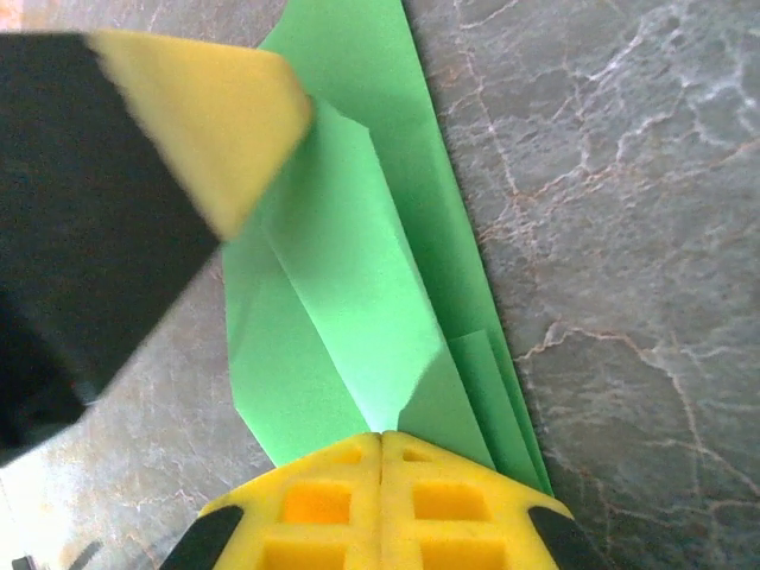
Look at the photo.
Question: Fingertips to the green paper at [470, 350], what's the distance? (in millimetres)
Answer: About 28 millimetres straight-line.

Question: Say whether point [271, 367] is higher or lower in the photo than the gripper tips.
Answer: Point [271, 367] is higher in the photo.

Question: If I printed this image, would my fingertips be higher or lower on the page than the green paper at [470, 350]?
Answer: The fingertips are lower in the image.

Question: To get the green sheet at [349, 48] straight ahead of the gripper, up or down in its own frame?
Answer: You'd move up.

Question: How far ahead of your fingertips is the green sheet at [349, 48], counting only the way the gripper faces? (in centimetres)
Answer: Approx. 5.4 centimetres.

